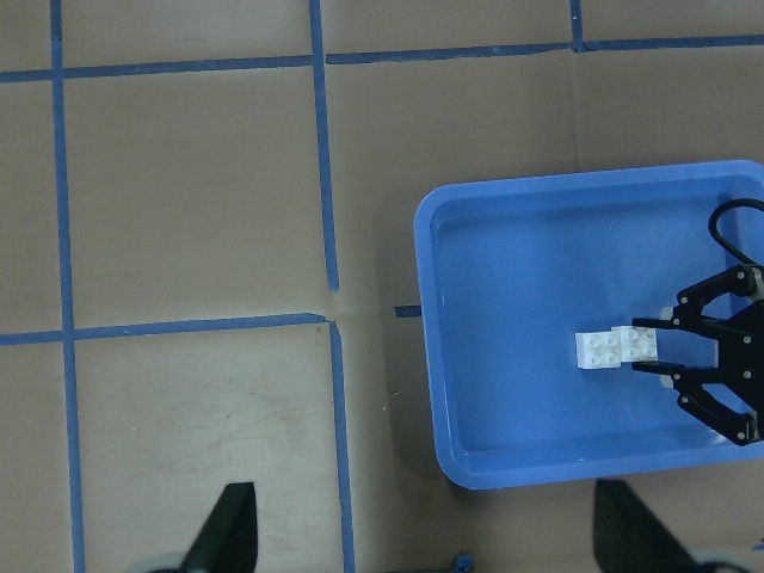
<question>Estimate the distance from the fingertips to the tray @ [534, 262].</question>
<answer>Roughly 383 millimetres.</answer>
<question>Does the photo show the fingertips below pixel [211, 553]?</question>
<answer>No.</answer>
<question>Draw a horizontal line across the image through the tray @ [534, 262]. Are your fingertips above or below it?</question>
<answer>Below.</answer>
